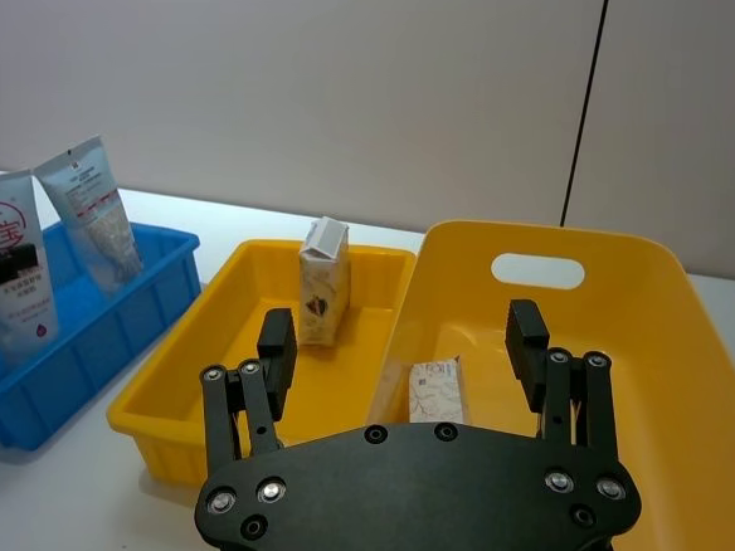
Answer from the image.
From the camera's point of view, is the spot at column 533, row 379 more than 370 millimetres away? No.
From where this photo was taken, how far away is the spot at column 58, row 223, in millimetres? ~569 millimetres.
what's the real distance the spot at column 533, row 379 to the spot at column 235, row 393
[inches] ~3.6 inches.
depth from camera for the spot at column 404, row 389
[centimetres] ~36.9 centimetres.
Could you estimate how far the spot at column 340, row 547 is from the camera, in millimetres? ~100 millimetres.
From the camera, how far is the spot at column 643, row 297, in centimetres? ~42.2 centimetres.
